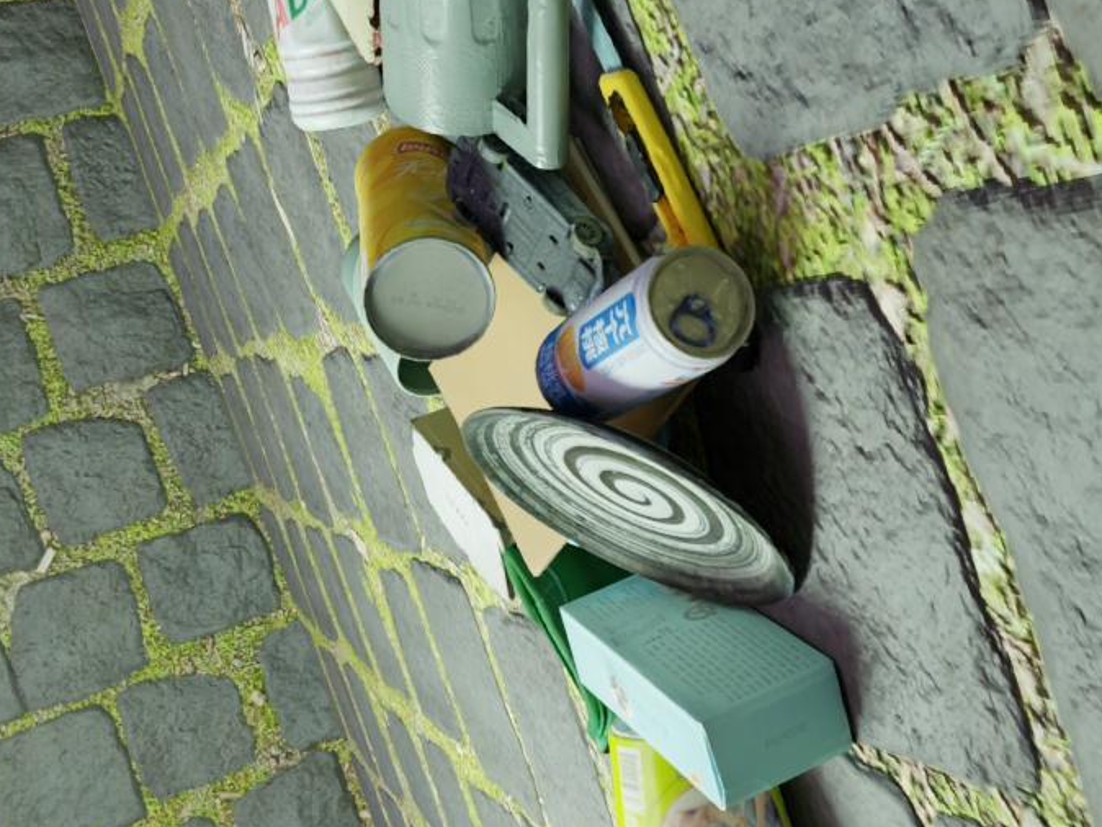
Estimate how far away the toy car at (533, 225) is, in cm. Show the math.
Edges: (455, 140), (605, 290)
Actual size across the view ~ 10.7 cm
Apparent size = sqrt((605 - 455)**2 + (290 - 140)**2) = 212 px
Focal length ~ 1500 px
Depth = focal length * actual size / apparent size = 1500 * 10.7 / 212 = 75.7 cm
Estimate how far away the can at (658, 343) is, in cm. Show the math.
Edges: (541, 393), (747, 278)
Actual size across the view ~ 10.5 cm
Apparent size = sqrt((747 - 541)**2 + (393 - 278)**2) = 236 px
Depth = focal length * actual size / apparent size = 1500 * 10.5 / 236 = 66.7 cm
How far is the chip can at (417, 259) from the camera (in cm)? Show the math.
Edges: (402, 126), (438, 359)
Actual size across the view ~ 13.5 cm
Apparent size = sqrt((438 - 402)**2 + (359 - 126)**2) = 236 px
Depth = focal length * actual size / apparent size = 1500 * 13.5 / 236 = 85.8 cm
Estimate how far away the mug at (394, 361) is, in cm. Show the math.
Edges: (416, 241), (416, 396)
Actual size across the view ~ 10.3 cm
Apparent size = 396 - 241 = 155 px
Depth = focal length * actual size / apparent size = 1500 * 10.3 / 155 = 99.7 cm
